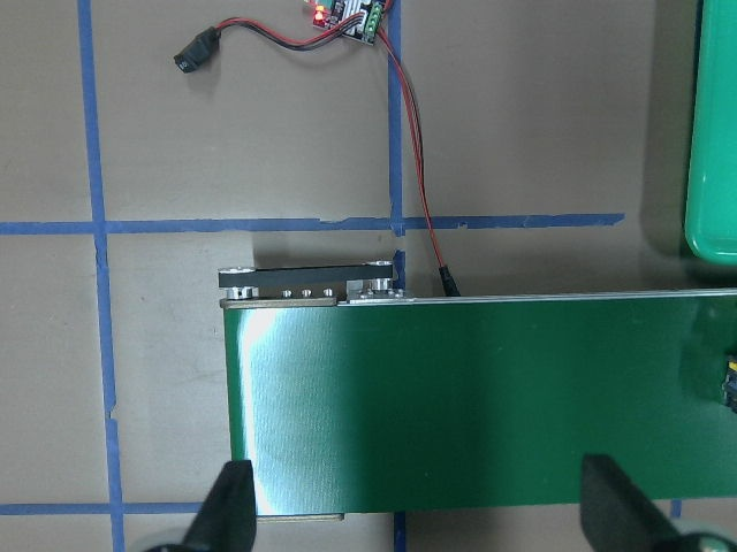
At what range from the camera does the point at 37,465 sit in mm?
451

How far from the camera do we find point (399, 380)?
37.2 cm

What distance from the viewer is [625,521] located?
0.118m

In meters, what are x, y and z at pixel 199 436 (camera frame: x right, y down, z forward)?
(-0.147, 0.137, 0.450)

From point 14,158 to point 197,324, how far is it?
0.196m

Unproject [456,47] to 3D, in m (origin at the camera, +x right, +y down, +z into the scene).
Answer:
(0.066, -0.180, 0.420)

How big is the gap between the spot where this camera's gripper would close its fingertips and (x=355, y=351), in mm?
210

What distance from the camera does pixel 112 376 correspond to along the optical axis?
44.4 centimetres

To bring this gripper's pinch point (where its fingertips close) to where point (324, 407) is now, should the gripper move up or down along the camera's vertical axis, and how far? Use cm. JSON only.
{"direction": "down", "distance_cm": 3.5}

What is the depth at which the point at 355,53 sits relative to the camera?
1.375ft

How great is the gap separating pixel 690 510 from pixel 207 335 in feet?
1.454

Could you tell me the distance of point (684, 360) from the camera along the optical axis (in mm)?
375

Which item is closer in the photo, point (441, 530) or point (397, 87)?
point (397, 87)

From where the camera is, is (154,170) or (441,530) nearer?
(154,170)

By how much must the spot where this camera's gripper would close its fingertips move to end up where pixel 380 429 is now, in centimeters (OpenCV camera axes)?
(-0.7, 5.0, 21.4)

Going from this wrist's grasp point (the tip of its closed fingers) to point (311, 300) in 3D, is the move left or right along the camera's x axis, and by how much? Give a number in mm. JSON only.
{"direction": "left", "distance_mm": 54}

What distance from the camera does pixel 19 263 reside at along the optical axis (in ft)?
1.417

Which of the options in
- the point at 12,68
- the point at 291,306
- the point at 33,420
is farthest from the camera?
the point at 33,420

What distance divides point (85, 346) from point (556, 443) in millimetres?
378

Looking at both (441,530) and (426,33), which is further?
(441,530)

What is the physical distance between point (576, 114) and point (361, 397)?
28.1 cm

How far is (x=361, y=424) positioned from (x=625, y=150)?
0.995 ft

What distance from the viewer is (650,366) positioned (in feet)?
1.229

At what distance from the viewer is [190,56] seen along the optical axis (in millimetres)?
400

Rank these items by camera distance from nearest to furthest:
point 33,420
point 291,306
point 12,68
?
point 291,306 → point 12,68 → point 33,420

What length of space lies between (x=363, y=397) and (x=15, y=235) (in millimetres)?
311

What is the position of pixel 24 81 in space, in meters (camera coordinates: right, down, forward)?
(-0.274, -0.153, 0.417)
